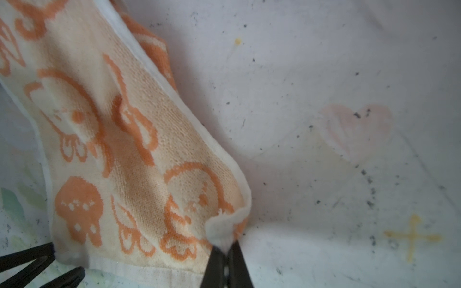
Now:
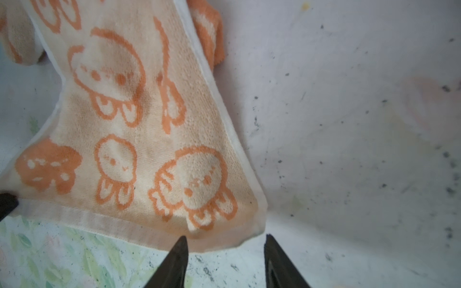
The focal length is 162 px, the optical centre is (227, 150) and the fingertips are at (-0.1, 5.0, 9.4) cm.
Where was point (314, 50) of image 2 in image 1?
[249, 80]
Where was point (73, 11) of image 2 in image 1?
[14, 47]
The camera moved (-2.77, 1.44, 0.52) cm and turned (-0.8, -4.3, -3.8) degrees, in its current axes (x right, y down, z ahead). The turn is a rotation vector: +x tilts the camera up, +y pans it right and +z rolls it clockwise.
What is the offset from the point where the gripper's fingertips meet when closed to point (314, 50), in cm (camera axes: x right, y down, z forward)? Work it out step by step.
In image 1: (249, 80)
Lens distortion: small
With the camera's turn undone = (249, 80) rotated by (0.8, 4.3, 3.8) degrees = (266, 78)
Parallax in x = 266 - 314 = -48 px
Pixels from centre = 266 - 227 = 39 px
Depth = (focal length * move right - pixels from centre * move ahead) / parallax = (162 * (-2.77) - 39 * 0.52) / (-48) = (-448.74 - 20.28) / (-48) = -469.02 / (-48) = 9.8 cm
Right of the camera: about 5.3 cm
Down from the camera: about -5.7 cm
Offset = (right, down, depth) - fingertips = (5.3, -5.7, 9.8) - (-0.1, 5.0, 9.4) = (5.4, -10.7, 0.4) cm
Between the fingers? no
